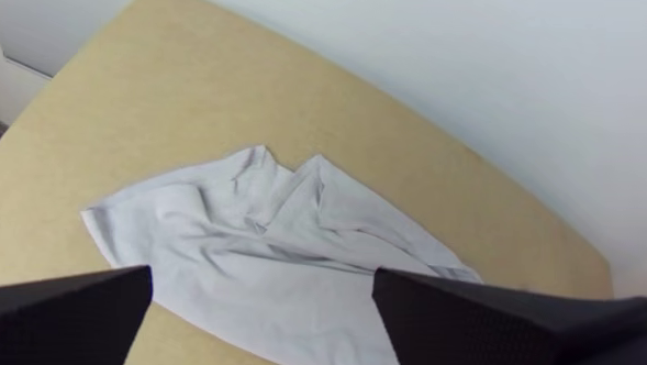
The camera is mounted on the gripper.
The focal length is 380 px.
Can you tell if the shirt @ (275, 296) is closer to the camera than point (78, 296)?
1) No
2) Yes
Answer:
1) No
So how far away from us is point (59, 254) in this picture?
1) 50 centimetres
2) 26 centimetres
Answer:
2) 26 centimetres
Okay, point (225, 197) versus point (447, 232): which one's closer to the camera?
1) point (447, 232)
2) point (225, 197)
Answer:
2) point (225, 197)
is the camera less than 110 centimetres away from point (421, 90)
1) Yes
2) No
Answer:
1) Yes
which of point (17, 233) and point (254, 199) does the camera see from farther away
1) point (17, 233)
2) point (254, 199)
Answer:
2) point (254, 199)
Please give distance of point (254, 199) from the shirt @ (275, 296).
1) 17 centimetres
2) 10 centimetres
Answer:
2) 10 centimetres
